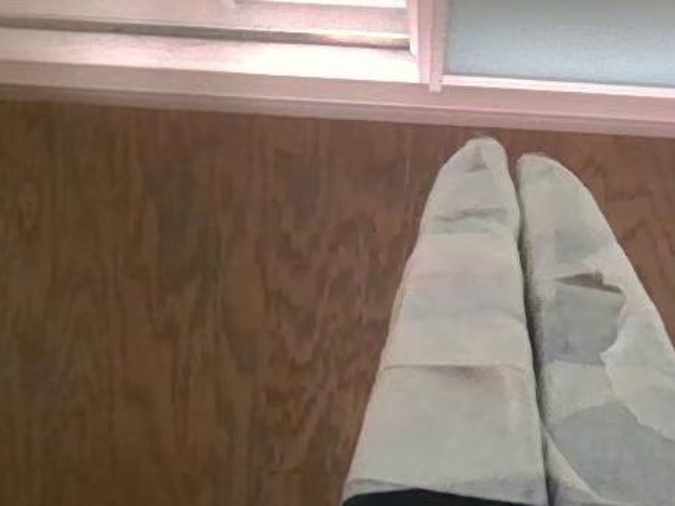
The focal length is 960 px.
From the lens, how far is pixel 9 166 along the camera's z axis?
24.07 inches

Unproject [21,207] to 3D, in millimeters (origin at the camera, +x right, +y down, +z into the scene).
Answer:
(-199, -29, 610)

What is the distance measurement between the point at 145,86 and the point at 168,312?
5.55 inches

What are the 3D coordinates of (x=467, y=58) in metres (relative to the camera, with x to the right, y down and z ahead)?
(0.070, -0.106, 0.505)

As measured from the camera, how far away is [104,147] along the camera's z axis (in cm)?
60.7

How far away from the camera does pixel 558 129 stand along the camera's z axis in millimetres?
595

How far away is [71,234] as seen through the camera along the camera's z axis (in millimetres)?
608

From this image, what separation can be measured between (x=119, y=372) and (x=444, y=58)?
0.931 feet

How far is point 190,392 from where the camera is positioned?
60.0 centimetres

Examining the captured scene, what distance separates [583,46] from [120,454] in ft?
1.219

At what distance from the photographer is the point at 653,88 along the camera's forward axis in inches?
21.37

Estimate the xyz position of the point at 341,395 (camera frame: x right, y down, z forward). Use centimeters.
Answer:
(0.2, 8.8, 59.2)

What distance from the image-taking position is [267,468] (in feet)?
1.953

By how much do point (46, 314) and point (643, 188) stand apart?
0.386 m

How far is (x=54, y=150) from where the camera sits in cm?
60.9

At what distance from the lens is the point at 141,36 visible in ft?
1.771

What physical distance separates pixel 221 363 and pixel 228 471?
67 millimetres
